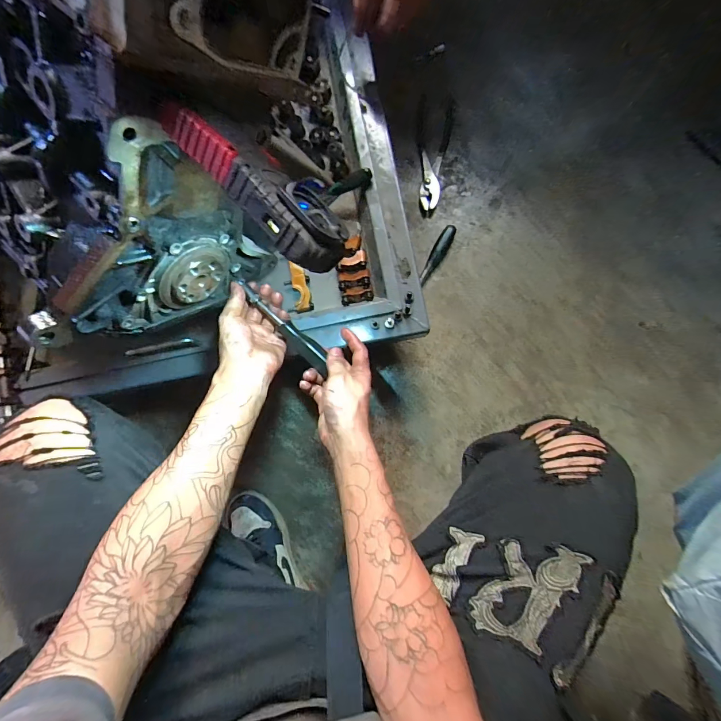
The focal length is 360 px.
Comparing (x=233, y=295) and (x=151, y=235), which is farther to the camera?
(x=233, y=295)

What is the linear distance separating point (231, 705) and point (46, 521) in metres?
0.228

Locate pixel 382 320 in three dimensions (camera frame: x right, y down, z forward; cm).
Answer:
(3.2, -5.7, 52.0)

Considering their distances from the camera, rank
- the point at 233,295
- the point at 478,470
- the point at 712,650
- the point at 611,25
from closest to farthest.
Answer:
the point at 712,650 < the point at 478,470 < the point at 233,295 < the point at 611,25

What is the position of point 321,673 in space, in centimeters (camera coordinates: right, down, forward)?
(-3.6, 28.8, 33.3)

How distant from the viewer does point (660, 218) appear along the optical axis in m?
0.597

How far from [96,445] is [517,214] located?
73.1 centimetres

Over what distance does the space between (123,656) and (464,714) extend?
24.6 centimetres

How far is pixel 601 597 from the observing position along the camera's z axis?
29.8cm

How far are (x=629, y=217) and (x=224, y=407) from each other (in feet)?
2.355

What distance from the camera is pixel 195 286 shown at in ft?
1.300

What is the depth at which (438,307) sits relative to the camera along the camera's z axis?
2.223 ft

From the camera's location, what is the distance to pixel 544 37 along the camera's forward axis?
0.604 m

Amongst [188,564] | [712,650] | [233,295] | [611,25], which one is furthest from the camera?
[611,25]

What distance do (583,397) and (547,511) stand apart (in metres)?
0.395

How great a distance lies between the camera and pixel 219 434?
0.365 metres

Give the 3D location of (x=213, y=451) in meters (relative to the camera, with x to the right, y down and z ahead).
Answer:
(-0.144, 0.089, 0.355)

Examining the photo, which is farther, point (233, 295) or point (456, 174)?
point (456, 174)

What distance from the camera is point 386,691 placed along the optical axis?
0.957ft

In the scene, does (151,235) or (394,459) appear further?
(394,459)

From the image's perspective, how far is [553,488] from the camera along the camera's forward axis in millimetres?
314

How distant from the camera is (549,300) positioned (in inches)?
25.82

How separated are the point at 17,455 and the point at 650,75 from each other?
98.2 centimetres
